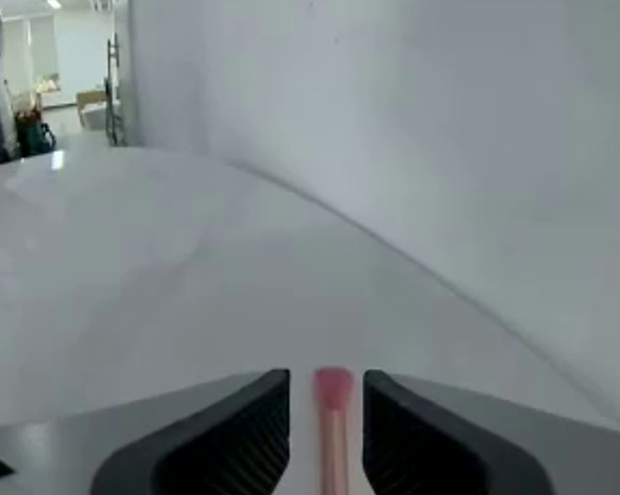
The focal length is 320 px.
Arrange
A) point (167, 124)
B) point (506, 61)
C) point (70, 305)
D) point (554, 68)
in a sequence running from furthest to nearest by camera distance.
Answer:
point (167, 124), point (70, 305), point (506, 61), point (554, 68)

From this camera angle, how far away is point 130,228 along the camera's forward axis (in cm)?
32.5

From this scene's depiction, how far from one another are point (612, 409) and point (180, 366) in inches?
10.58

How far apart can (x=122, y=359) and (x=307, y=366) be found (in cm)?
11.8

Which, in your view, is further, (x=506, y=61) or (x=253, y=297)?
(x=253, y=297)

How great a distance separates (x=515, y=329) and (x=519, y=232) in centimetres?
7.2

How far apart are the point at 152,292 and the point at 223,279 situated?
0.057 metres

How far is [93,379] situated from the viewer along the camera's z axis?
178 mm

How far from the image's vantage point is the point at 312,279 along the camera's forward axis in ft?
0.867

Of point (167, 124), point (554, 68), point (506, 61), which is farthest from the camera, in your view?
point (167, 124)

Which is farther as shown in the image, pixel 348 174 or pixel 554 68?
pixel 348 174

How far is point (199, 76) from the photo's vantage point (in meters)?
0.684

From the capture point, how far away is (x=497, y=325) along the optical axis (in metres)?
0.217

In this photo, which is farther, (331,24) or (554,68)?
(331,24)

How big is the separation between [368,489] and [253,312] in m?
0.136

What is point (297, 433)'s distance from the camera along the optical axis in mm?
160

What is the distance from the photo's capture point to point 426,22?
0.188 m

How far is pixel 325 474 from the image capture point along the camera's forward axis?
0.467 ft

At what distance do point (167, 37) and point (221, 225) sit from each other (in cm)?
95.6

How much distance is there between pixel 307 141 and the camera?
1.195ft

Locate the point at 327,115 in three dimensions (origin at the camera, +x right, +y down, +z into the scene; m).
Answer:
(0.017, -0.135, 0.319)

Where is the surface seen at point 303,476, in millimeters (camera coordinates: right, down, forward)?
(-4, 109, 142)

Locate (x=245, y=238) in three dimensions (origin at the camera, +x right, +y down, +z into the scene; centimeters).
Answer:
(-6.2, -0.8, 31.4)
